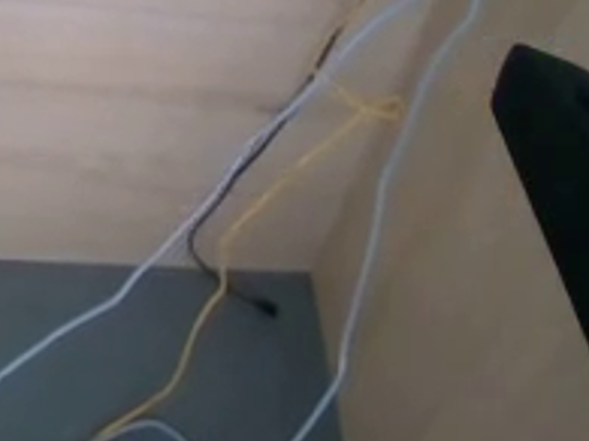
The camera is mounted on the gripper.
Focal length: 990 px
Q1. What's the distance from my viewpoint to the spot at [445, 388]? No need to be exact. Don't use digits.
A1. one thousand thirty-nine millimetres

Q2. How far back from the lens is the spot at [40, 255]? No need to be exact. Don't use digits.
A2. one thousand three hundred one millimetres

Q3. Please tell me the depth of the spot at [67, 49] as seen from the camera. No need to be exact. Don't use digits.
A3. one thousand thirty-six millimetres

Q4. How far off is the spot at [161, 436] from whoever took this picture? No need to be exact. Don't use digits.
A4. one thousand two hundred nine millimetres

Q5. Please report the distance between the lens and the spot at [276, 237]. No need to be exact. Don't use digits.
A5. one thousand three hundred twenty-four millimetres

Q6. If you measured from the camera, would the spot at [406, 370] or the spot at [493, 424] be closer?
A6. the spot at [493, 424]

